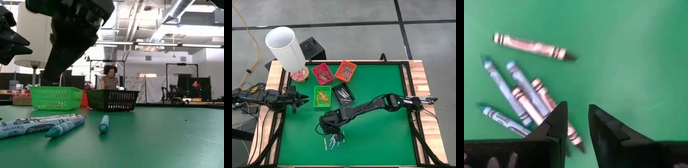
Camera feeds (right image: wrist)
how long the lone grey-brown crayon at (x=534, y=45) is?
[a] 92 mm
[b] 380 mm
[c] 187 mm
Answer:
[a]
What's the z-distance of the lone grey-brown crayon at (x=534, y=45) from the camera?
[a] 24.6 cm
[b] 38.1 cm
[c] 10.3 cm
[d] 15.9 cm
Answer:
[d]
